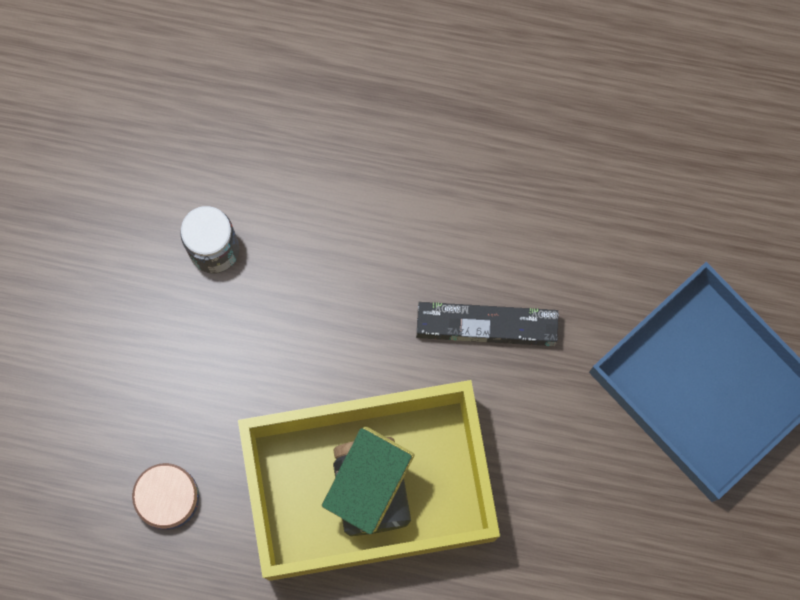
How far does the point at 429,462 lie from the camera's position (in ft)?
7.76

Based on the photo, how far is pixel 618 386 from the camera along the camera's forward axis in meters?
2.39

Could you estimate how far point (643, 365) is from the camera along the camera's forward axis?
94.19 inches

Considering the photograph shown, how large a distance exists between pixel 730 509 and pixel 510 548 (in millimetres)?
296

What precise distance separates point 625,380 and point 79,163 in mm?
799

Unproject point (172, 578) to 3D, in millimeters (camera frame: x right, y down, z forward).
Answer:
(-298, 365, 2339)

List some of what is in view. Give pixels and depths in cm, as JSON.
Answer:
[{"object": "sponge", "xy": [368, 480], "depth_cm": 223.7}, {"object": "jar", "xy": [209, 239], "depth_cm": 230.5}]

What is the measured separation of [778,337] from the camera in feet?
7.71

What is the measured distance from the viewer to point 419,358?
2.40 meters

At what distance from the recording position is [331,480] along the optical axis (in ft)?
7.75

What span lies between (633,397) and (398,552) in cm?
39.6

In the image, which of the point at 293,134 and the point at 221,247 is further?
the point at 293,134

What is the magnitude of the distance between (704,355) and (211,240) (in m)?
0.68

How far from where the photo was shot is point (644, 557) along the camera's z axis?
2.35m

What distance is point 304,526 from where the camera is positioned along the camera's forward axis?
7.708 feet

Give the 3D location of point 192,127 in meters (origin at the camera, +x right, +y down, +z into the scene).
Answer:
(-0.285, -0.237, 2.454)
